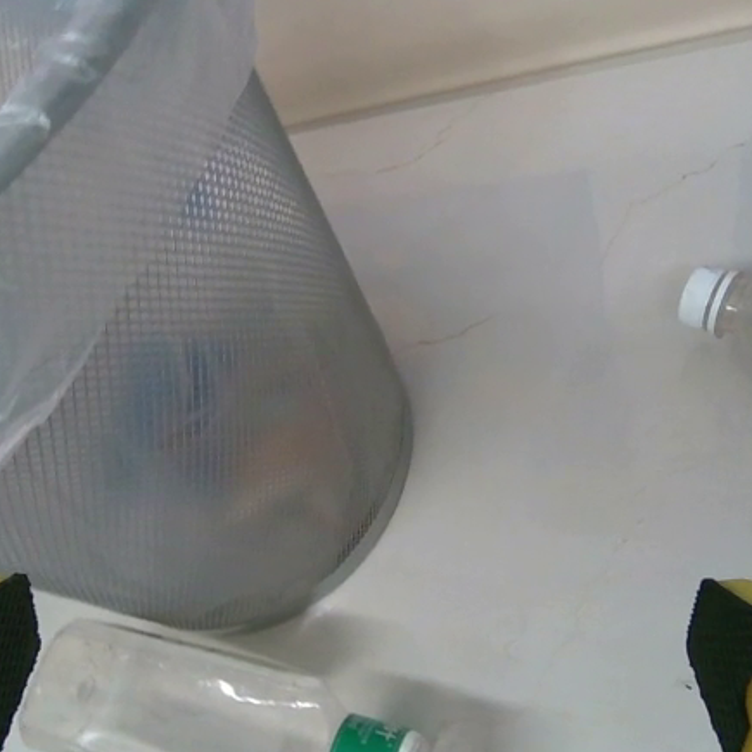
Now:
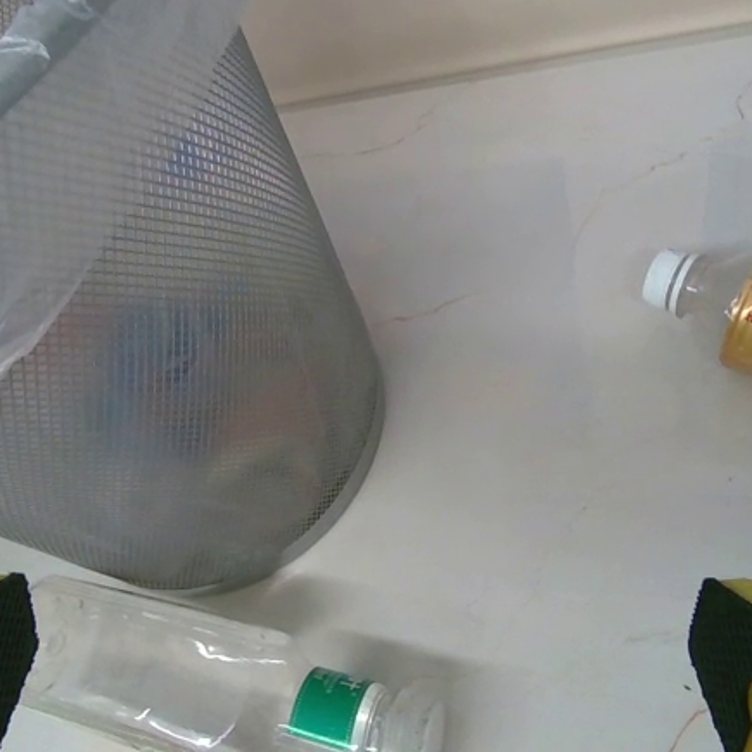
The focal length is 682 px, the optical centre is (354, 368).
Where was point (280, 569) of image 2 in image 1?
[311, 606]
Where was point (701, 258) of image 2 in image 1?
[739, 275]
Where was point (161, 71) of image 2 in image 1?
[170, 125]
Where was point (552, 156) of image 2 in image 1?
[577, 169]
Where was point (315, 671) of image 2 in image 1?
[349, 719]
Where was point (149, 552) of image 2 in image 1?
[177, 596]
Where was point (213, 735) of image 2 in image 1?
out of view
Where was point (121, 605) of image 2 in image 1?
[150, 650]
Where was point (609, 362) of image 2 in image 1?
[644, 384]
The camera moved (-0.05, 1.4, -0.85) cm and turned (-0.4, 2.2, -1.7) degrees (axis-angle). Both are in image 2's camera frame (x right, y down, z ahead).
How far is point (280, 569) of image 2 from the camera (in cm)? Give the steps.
In image 1: (311, 606)
Lens distortion: small
With the camera's turn undone = (311, 606) rotated by (0.4, -2.2, 1.7) degrees = (278, 600)
Parallax in y = 600 - 569 = 31 px
Pixels from centre = 600 - 368 = 232 px
Depth = (focal length * move down - pixels from centre * move ahead) / parallax = (682 * 1.4 - 232 * (-0.85)) / 31 = (954.8 - (-197.2)) / 31 = 1152 / 31 = 37.2 cm
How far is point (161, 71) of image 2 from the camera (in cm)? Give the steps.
In image 1: (170, 125)
Lens distortion: small
With the camera's turn undone = (170, 125) rotated by (0.4, -2.2, 1.7) degrees = (149, 111)
Parallax in y = 111 - 71 = 40 px
Pixels from centre = 111 - 368 = -257 px
Depth = (focal length * move down - pixels from centre * move ahead) / parallax = (682 * 1.4 - (-257) * (-0.85)) / 40 = (954.8 - 218.45) / 40 = 736.35 / 40 = 18.4 cm
